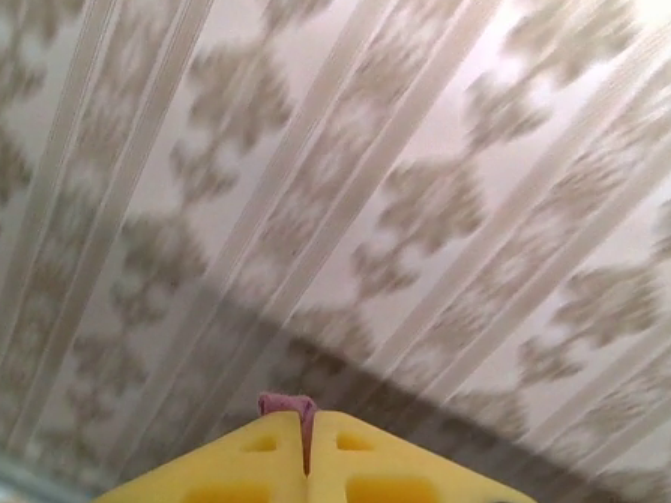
Estimate the camera's range to the spot at (662, 123). Measure in cm.
34

Please estimate how far the spot at (662, 123) lies from the spot at (24, 146). Measure in cm.
41

What is the depth value of the spot at (305, 367)? Measure in cm.
47

What's the camera's distance to the spot at (110, 185)? Measure in cm.
40

Depth of the spot at (24, 146) from the viewer? Measure in cm.
39

